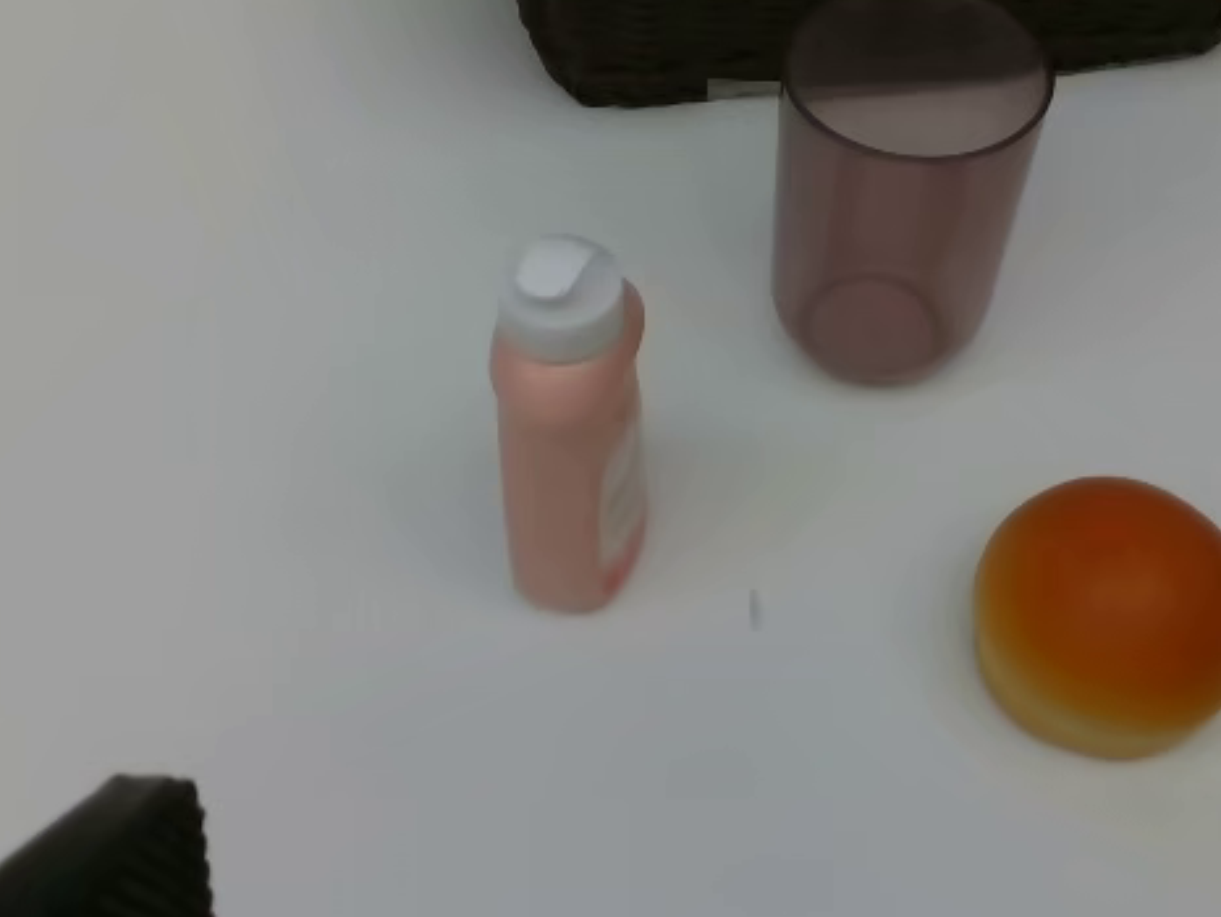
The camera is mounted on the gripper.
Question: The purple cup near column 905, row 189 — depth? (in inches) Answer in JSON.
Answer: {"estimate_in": 15}

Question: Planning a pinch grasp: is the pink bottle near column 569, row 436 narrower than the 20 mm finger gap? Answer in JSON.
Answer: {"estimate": false}

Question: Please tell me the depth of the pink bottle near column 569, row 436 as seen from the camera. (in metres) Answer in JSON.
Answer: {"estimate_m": 0.35}

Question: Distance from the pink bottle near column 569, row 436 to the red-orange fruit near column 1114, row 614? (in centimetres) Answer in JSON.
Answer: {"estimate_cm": 13}

